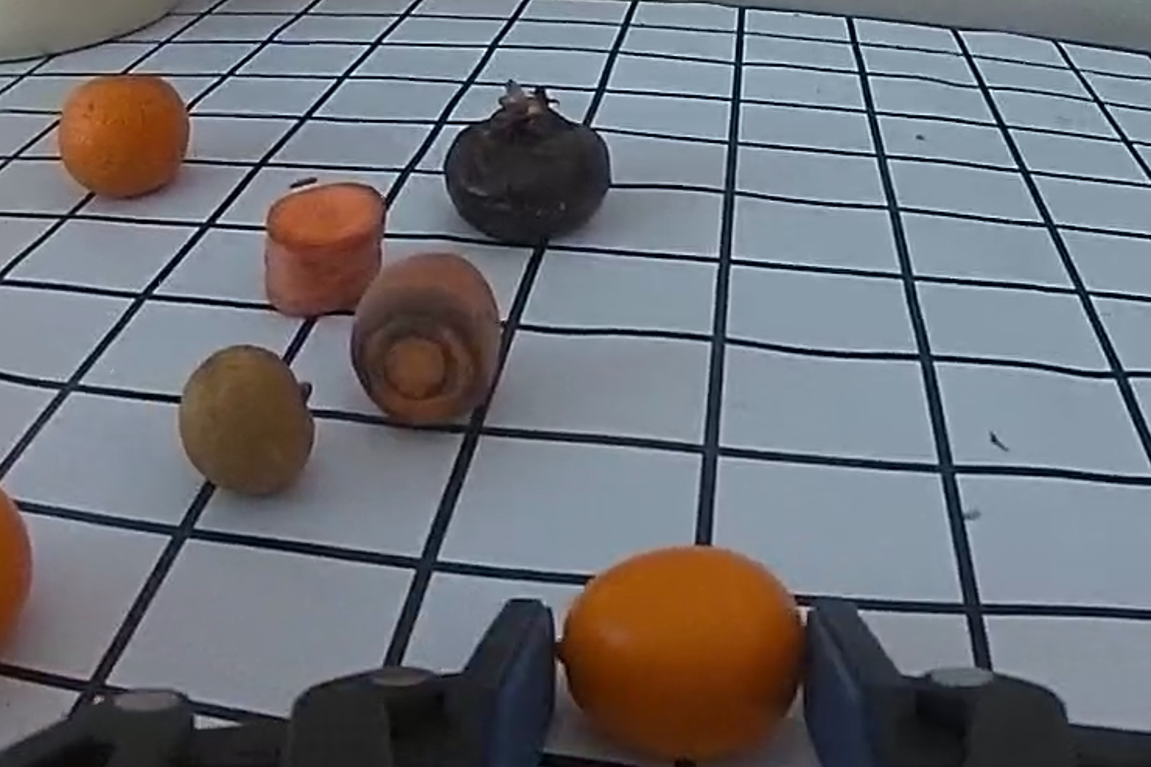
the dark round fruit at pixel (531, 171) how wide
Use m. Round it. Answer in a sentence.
The width of the dark round fruit at pixel (531, 171) is 0.04 meters.
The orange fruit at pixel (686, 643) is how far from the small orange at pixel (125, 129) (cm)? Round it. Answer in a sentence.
The distance of the small orange at pixel (125, 129) from the orange fruit at pixel (686, 643) is about 25 centimeters.
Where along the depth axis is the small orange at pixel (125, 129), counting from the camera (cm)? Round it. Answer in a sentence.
Seen from the camera, the small orange at pixel (125, 129) lies at a depth of 30 centimeters.
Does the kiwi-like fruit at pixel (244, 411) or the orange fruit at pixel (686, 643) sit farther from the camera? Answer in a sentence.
Checking the kiwi-like fruit at pixel (244, 411) against the orange fruit at pixel (686, 643), the farther from the camera turns out to be the kiwi-like fruit.
